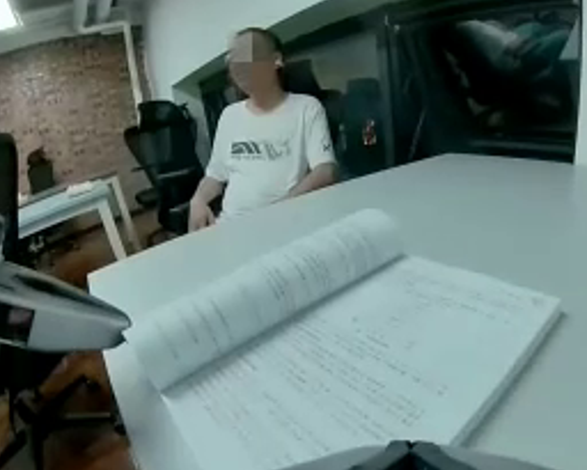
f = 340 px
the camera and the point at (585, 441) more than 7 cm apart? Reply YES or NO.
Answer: YES
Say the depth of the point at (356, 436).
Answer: 16.0 cm, roughly.
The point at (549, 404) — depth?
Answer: That's 13.8 cm.
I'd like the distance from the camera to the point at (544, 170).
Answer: I'd say 64.1 cm.
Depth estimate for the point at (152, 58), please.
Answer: Somewhere near 366.0 cm.
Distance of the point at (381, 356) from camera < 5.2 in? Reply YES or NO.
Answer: NO
